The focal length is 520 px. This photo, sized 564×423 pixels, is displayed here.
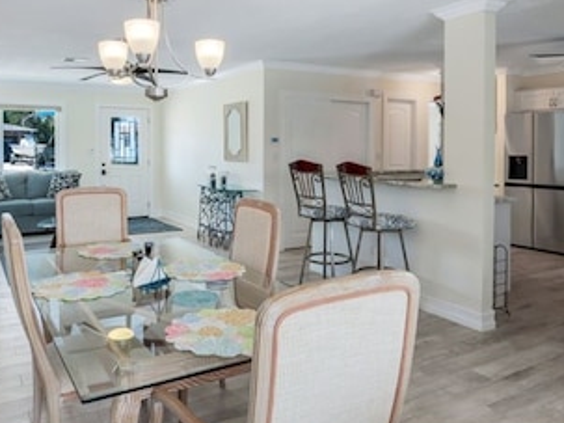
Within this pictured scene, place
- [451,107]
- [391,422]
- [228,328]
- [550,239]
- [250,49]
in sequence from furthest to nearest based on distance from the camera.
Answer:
[550,239]
[250,49]
[451,107]
[228,328]
[391,422]

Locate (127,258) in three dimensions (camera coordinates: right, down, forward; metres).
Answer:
(-0.85, 0.24, 2.77)

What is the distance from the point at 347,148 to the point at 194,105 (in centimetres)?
250

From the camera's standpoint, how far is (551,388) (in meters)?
2.99

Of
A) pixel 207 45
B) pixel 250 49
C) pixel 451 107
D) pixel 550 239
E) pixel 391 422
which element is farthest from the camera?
pixel 550 239

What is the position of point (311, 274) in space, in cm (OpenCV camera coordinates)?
(27, 60, 522)

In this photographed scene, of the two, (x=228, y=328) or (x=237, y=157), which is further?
(x=237, y=157)

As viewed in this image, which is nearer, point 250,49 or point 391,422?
point 391,422

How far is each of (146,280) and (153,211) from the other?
6850mm

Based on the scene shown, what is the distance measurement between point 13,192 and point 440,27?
20.0 ft

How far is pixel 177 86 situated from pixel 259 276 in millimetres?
6136

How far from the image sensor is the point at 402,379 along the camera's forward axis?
133 centimetres

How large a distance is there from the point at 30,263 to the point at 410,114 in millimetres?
5873

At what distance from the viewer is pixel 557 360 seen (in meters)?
3.36

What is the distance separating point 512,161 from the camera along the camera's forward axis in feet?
22.0

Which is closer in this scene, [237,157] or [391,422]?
[391,422]

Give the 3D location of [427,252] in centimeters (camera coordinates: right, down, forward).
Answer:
(112, 30, 424)

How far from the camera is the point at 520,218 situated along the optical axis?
669 cm

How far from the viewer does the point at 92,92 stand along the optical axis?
26.0 ft

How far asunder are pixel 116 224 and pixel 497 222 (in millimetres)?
2959

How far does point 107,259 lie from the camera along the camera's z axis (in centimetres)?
273

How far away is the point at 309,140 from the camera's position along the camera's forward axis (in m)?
6.51

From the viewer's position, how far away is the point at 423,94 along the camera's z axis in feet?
24.5
